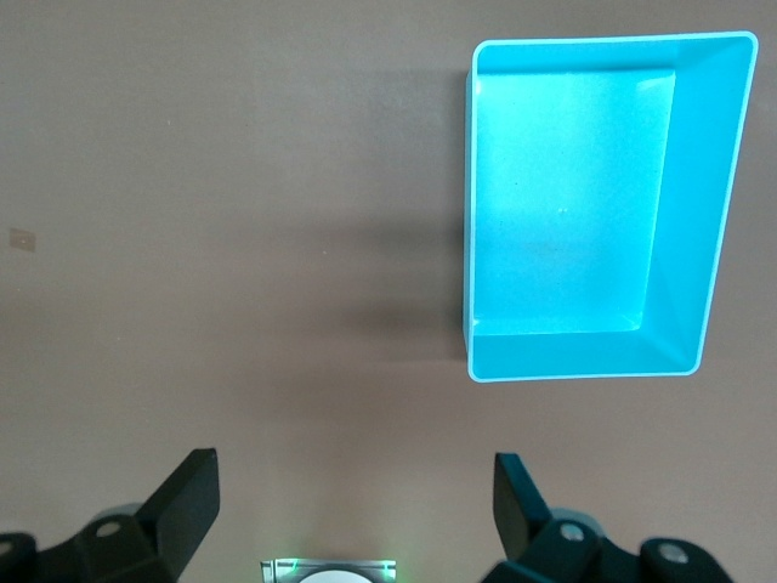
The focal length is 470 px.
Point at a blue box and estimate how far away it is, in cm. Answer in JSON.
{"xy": [602, 140], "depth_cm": 50.8}
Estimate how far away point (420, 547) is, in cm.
67.7
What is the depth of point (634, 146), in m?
0.510
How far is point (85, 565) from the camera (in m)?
0.096
